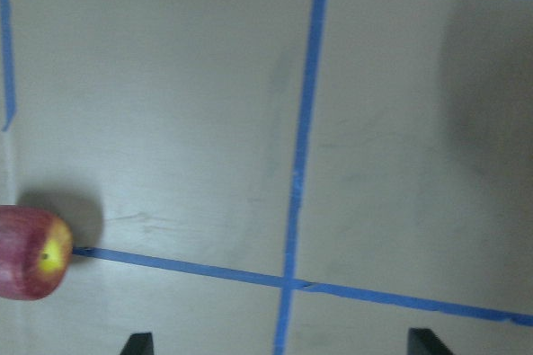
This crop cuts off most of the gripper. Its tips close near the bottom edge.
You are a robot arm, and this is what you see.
the red apple at pixel (14, 248) side relative to gripper (left/right)	left
end effector approach offset of the red apple at pixel (14, 248) (centimetres)	15.9
